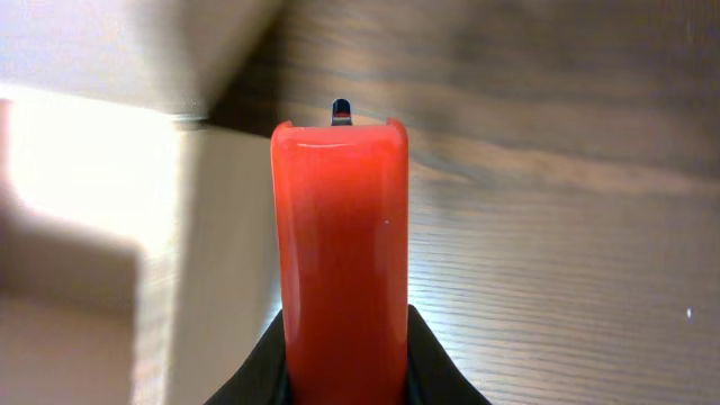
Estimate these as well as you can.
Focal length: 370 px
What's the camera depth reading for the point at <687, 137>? About 18.4cm
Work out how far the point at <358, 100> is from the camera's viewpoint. About 20.4cm
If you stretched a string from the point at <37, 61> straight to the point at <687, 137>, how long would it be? About 37.3cm
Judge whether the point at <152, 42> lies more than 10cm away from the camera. Yep
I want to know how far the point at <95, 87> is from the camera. About 22.3cm
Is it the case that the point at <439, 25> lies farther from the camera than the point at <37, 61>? Nope
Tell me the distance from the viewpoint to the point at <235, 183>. About 21.8cm
